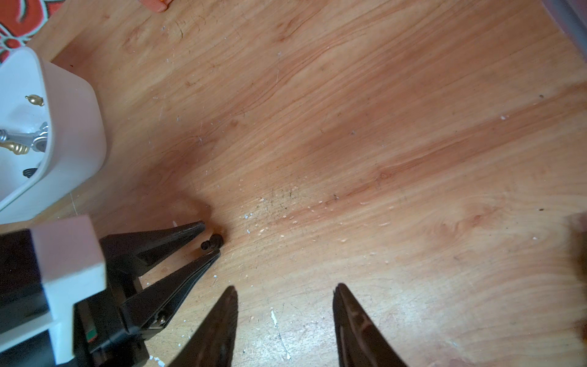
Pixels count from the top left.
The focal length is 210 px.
<question>For alignment with the storage box at pixel column 76, row 133, how should the TCP move sideways and vertically in the tool frame? Report lengths in centimeters.</question>
<answer>left: 25.7 cm and up: 2.3 cm</answer>
<question>Determine if the end effector, advanced 10 cm along its pointing direction, would still be short of the storage box at pixel column 76, row 133. Yes or no?</question>
<answer>yes</answer>
